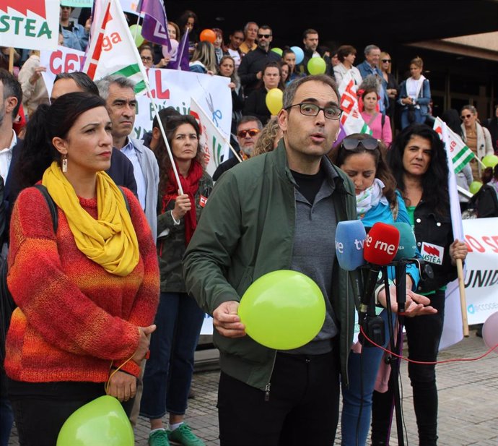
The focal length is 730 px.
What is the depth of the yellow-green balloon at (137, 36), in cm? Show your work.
Edges: (132, 25), (140, 46)
Actual size across the line of sight: about 28.3 cm
Size in pixels = sqrt((140 - 132)^2 + (46 - 25)^2) = 22 px
Depth = focal length * actual size / size in pixels = 730 * 28.3 / 22 = 939.0 cm
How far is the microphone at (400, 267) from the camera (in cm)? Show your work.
Edges: (401, 222), (402, 310)
Actual size across the line of sight: about 35.8 cm
Size in pixels = sqrt((402 - 401)^2 + (310 - 222)^2) = 88 px
Depth = focal length * actual size / size in pixels = 730 * 35.8 / 88 = 297.0 cm
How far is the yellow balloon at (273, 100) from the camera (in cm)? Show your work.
Edges: (274, 88), (274, 116)
Actual size across the line of sight: about 34.8 cm
Size in pixels = 116 - 88 = 28 px
Depth = focal length * actual size / size in pixels = 730 * 34.8 / 28 = 907.3 cm
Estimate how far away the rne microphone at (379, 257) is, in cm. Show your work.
Edges: (381, 222), (364, 306)
Actual size across the line of sight: about 31.1 cm
Size in pixels = sqrt((381 - 364)^2 + (306 - 222)^2) = 86 px
Depth = focal length * actual size / size in pixels = 730 * 31.1 / 86 = 264.0 cm
